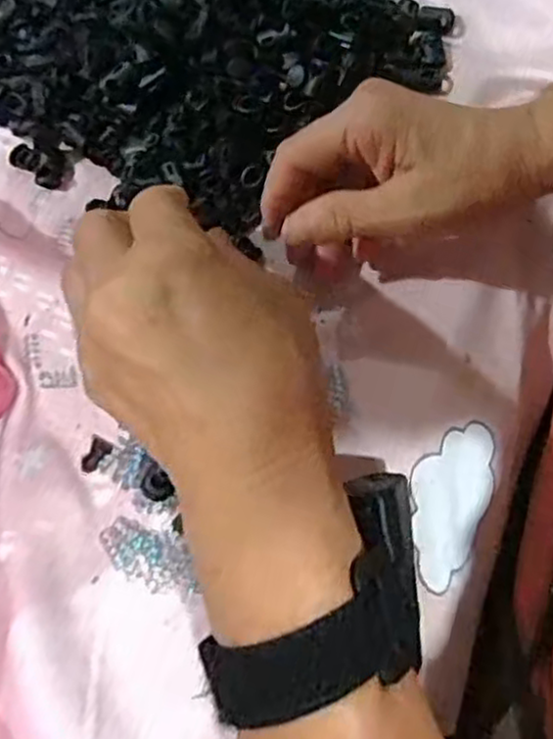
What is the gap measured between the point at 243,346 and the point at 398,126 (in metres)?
0.115

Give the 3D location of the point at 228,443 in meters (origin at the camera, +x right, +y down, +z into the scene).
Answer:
(-0.013, 0.019, 0.247)

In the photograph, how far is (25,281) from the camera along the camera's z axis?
15.19 inches

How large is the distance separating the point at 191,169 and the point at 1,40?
12.8 centimetres

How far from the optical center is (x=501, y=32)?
1.109ft

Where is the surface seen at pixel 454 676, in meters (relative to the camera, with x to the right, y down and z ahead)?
(0.082, 0.125, 0.340)

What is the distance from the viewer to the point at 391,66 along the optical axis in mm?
342

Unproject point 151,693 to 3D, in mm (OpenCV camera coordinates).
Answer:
(-45, 123, 350)

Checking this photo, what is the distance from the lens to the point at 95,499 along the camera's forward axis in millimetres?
366

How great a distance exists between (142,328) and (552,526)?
22.3 cm

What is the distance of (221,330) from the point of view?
0.819 ft

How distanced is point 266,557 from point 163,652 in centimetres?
13.4

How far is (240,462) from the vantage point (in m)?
0.245

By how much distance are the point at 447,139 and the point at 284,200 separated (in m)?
0.079

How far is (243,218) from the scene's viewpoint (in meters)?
0.355

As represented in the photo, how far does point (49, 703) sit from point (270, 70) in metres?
0.290

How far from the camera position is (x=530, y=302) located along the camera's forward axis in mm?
340

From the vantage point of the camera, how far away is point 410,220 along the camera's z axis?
28.2 cm
